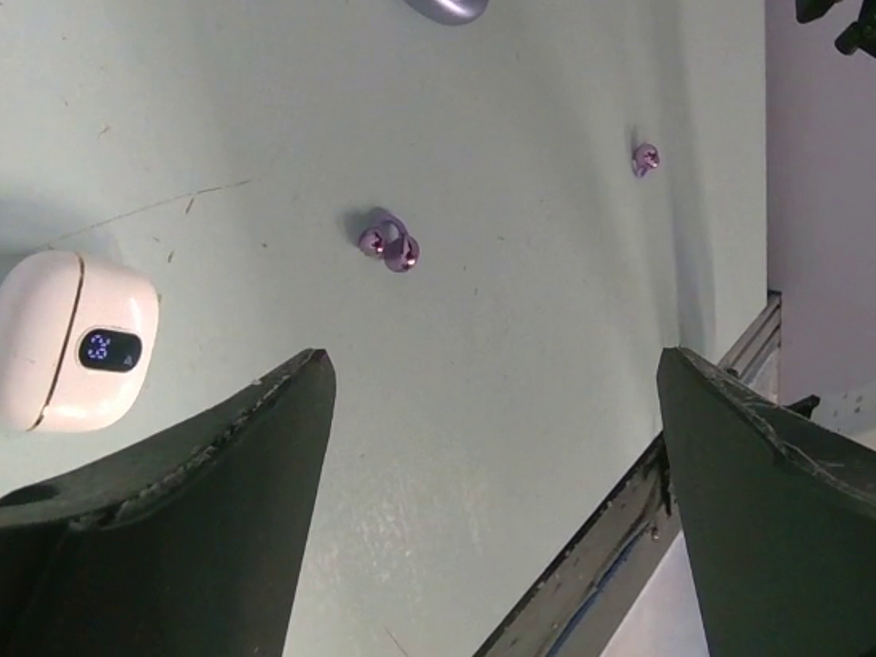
To reach the horizontal middle of the picture, the white charging case near [66, 343] must slide right.
In this photo, the way the white charging case near [66, 343] must go, left or right, to reach the earbud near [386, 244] is right.
In image terms, the vertical direction the white charging case near [66, 343] must move to reach the earbud is up.
the depth move for the white charging case near [66, 343] to reach the earbud, relative to the camera, is farther
